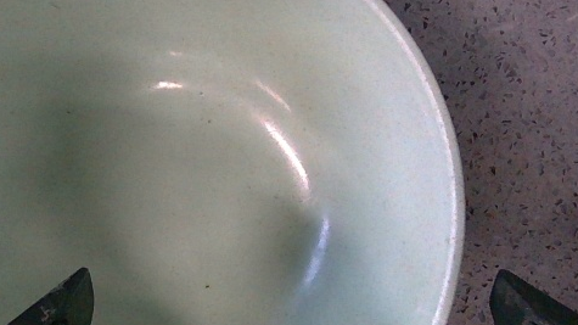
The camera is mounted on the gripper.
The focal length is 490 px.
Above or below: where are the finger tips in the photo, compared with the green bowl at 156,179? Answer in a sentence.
In the photo, the finger tips are below the green bowl at 156,179.
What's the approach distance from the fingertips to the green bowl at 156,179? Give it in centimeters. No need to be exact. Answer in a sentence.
Ignoring sideways offset, the green bowl at 156,179 is ahead of the fingertips along the approach axis by 6 cm.
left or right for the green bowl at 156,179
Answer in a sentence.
In the photo, the green bowl at 156,179 is found to the left of the gripper.
